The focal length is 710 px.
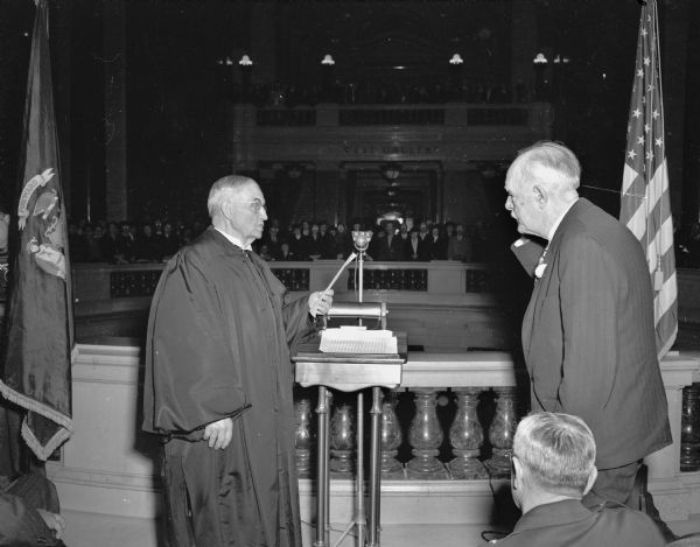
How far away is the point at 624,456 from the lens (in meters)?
2.46

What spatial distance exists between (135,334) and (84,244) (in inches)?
86.0

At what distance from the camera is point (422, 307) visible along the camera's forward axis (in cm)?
1727

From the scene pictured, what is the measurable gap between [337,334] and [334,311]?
0.12 metres

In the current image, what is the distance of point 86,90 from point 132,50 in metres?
2.47

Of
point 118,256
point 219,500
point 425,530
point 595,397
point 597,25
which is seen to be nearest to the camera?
point 595,397

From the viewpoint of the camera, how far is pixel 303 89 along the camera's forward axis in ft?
77.9

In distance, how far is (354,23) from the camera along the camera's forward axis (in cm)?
2653

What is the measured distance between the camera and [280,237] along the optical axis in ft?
61.3

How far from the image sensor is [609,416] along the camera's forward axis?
2439mm

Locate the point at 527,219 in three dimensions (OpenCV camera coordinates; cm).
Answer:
(68, -21, 273)

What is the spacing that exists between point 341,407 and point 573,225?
2.34 meters

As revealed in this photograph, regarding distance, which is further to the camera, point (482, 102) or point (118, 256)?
point (482, 102)

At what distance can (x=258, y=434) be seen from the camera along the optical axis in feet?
10.9

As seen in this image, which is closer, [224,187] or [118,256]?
[224,187]

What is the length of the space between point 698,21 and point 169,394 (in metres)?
19.4

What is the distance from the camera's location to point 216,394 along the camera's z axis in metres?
3.08

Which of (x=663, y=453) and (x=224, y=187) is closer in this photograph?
(x=224, y=187)

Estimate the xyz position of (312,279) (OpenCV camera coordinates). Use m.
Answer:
(-0.94, 0.14, 17.67)

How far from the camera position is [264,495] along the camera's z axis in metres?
3.31

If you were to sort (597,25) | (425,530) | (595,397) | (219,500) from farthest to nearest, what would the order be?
1. (597,25)
2. (425,530)
3. (219,500)
4. (595,397)

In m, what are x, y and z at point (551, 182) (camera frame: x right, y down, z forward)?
(0.75, -0.34, 2.64)

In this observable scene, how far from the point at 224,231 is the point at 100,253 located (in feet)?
41.2
